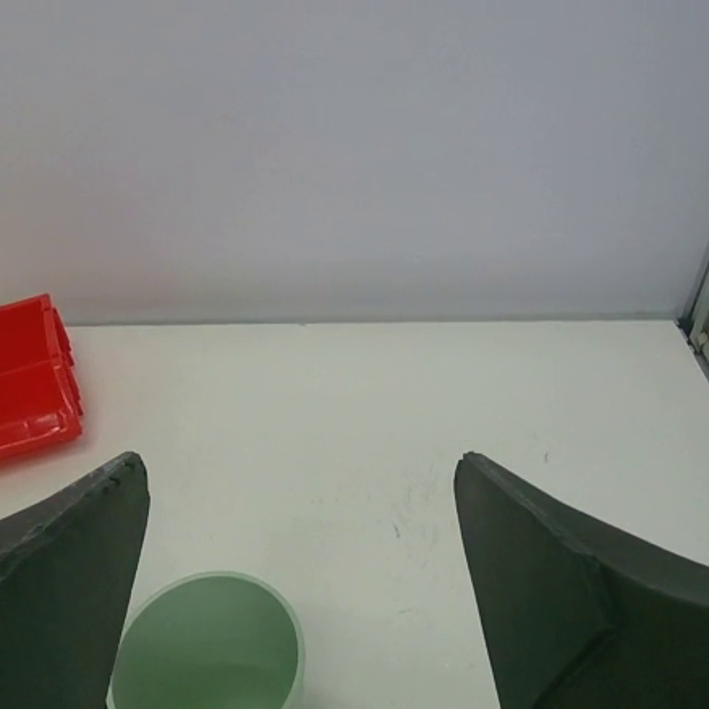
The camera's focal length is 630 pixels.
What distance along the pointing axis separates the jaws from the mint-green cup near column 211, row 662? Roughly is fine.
2cm
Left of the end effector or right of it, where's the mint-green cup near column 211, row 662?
left
